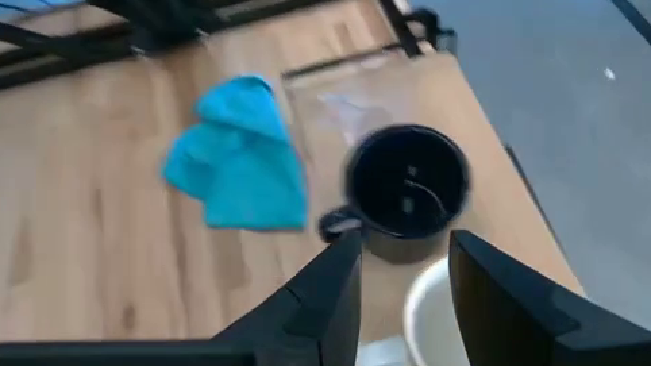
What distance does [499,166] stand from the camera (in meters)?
0.438

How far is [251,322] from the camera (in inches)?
2.50

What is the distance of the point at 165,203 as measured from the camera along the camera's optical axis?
0.641 m

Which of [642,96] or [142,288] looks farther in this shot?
[642,96]

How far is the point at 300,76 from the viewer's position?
721mm

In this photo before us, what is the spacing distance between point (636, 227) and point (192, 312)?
4.415 ft

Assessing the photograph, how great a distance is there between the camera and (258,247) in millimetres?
592

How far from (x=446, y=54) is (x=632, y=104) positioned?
138.3 cm

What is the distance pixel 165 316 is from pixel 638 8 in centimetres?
208.6

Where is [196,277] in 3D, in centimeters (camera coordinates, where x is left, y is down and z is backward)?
(16.4, 12.1, -58.3)

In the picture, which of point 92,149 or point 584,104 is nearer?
point 92,149

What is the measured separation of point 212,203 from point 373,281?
0.976 ft

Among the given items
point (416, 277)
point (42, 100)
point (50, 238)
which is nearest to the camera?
point (416, 277)

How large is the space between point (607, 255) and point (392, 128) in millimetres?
1222

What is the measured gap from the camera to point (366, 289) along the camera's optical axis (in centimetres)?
39.6

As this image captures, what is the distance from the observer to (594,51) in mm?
1614

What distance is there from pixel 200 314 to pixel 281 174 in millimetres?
205

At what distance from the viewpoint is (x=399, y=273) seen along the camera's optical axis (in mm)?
401

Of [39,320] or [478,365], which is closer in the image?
[478,365]

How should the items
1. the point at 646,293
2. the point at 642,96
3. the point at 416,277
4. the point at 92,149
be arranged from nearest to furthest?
the point at 416,277, the point at 92,149, the point at 646,293, the point at 642,96

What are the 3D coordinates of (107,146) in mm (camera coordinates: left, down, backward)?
(331, -56, -700)

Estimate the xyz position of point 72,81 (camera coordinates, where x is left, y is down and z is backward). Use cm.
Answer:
(42.4, -17.1, -77.4)

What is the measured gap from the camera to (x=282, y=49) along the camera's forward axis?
0.755m
